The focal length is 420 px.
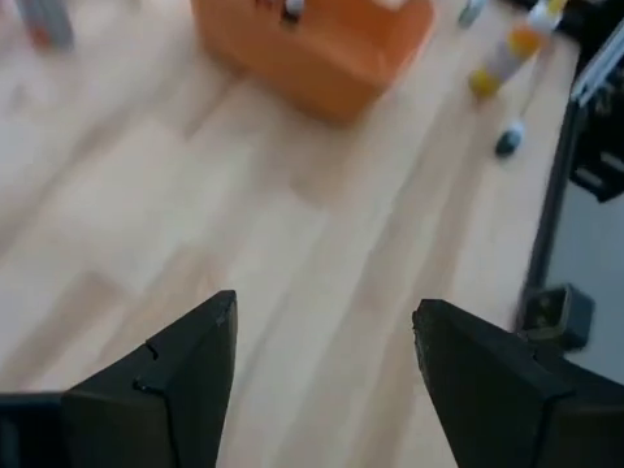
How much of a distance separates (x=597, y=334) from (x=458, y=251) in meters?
1.398

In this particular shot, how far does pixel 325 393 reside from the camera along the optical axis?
30.0 centimetres

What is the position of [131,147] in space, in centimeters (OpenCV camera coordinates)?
(-14.4, -6.9, 33.0)

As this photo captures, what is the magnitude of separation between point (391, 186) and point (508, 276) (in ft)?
0.438

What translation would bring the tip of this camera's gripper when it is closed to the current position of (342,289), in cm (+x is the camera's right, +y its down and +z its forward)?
(1.9, 2.4, 22.5)

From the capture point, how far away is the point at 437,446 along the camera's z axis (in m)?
0.308

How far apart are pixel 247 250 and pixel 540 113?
1.262ft

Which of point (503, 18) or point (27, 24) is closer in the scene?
point (27, 24)

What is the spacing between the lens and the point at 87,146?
0.319 metres

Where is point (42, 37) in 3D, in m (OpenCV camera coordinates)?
(-0.219, -0.160, 0.330)

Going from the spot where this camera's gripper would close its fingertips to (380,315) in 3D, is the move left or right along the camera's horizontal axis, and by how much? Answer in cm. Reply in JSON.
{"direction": "right", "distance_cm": 4.9}

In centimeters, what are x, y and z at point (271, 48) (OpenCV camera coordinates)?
(-3.4, -15.1, 34.3)

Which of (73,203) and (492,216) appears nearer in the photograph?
(73,203)

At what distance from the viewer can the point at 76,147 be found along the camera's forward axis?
1.039ft

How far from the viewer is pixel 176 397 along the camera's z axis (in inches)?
2.36

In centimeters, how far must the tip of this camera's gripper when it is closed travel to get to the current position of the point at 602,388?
6.0

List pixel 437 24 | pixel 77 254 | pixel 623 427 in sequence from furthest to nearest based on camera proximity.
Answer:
pixel 437 24 → pixel 77 254 → pixel 623 427

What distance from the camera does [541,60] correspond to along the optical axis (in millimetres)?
536

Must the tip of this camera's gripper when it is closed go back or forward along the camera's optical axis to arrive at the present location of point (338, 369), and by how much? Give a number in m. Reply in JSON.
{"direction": "forward", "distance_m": 0.199}

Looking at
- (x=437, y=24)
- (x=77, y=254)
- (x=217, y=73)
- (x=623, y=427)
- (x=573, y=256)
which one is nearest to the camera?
(x=623, y=427)

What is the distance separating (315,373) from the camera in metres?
0.303

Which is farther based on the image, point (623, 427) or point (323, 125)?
point (323, 125)

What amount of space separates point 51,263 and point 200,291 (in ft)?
0.339

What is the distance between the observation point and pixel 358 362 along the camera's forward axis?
1.035ft

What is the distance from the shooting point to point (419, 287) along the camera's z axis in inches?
14.02

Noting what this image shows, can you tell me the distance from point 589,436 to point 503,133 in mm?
447

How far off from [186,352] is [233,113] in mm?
331
